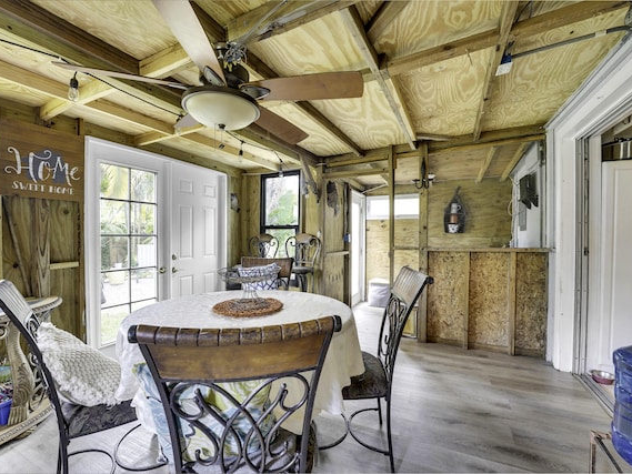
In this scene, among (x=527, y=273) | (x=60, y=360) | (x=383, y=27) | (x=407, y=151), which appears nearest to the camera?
(x=60, y=360)

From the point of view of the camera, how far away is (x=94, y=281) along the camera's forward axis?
107 inches

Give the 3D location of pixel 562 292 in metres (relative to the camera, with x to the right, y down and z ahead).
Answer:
(2.17, 0.49, 2.67)

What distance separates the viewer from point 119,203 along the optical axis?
295cm

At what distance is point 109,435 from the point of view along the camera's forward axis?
1802 mm

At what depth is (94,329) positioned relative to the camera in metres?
2.71

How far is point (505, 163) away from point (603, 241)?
207cm

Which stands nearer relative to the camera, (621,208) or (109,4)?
(109,4)

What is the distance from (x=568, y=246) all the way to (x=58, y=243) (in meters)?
4.46

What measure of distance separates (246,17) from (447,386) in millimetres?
2864

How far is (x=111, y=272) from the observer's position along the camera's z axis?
289 cm

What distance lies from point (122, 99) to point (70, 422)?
87.7 inches

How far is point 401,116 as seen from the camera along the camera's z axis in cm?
258

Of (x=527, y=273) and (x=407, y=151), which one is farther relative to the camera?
(x=407, y=151)

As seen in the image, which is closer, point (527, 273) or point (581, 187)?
point (581, 187)

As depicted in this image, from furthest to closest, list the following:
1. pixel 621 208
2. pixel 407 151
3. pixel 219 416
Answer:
1. pixel 407 151
2. pixel 621 208
3. pixel 219 416

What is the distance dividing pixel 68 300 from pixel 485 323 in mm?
4128

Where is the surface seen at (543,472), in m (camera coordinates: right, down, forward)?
(1.17, 1.22, 1.56)

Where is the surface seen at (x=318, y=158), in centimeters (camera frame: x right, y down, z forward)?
(2, -108, 401)

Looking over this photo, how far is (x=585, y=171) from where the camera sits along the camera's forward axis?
2.55 meters

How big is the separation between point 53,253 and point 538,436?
385cm

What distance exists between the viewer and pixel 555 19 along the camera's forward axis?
147 centimetres

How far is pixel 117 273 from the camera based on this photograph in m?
2.94
